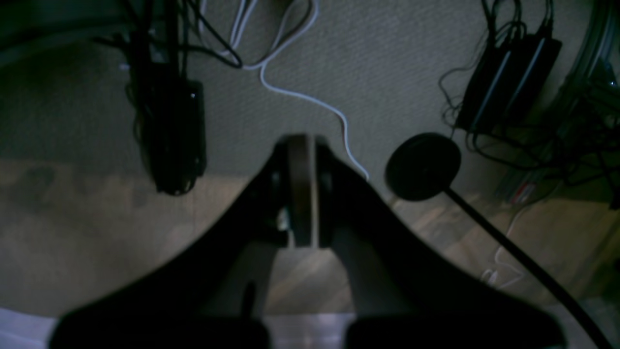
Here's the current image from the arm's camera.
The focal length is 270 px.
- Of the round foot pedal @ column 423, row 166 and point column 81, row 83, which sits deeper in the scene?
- It would be the round foot pedal @ column 423, row 166.
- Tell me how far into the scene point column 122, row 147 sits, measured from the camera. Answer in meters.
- Its depth is about 0.591 m.
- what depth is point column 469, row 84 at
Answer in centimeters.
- 63.9 cm or so.
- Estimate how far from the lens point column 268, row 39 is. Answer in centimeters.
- Around 51.7 cm.
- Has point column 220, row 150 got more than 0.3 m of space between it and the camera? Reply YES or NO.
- YES.
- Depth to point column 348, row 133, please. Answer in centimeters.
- Its depth is about 65.0 cm.
